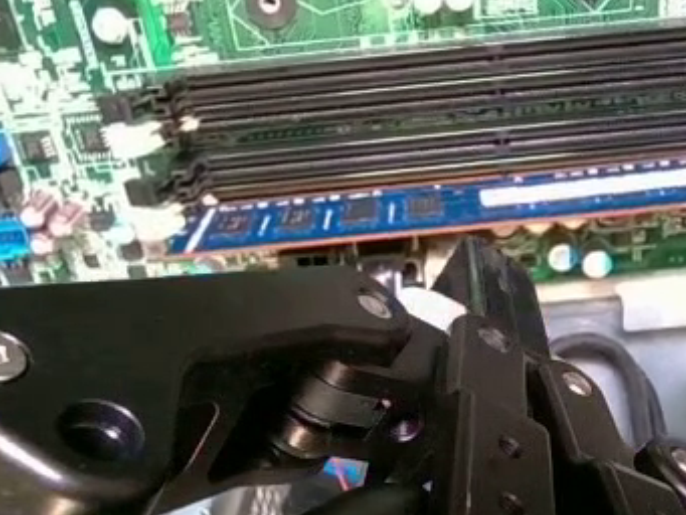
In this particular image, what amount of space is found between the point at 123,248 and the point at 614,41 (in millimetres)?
140

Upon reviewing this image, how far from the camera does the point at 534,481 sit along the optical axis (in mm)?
86

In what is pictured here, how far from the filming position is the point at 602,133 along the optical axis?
196 millimetres

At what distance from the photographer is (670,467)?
10.9 cm

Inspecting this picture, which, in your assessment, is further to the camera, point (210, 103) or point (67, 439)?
point (210, 103)

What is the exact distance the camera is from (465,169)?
0.664ft

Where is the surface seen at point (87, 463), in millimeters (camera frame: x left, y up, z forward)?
(21, -17, 67)

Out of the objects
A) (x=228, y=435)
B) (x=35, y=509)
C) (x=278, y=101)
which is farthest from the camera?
(x=278, y=101)

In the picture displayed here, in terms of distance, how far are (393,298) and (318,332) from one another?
20 mm

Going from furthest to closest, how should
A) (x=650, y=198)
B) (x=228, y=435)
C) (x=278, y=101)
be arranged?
(x=278, y=101) → (x=650, y=198) → (x=228, y=435)

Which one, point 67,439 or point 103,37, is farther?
point 103,37

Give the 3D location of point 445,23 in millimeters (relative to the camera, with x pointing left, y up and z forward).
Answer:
(-25, 56, 193)

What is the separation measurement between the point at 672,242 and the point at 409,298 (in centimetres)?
11.2

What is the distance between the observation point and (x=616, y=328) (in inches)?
9.30

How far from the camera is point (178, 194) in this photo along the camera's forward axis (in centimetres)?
20.4

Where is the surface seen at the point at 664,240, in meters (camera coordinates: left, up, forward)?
(-0.089, 0.005, 0.211)

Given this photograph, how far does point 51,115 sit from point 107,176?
0.02 meters

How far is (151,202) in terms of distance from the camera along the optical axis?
7.93 inches

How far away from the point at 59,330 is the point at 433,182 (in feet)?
0.44

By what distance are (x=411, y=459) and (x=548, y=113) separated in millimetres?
123

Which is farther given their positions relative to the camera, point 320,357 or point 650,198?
point 650,198

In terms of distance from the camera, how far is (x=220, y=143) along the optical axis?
20.9cm

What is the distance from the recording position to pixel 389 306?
11.5 cm
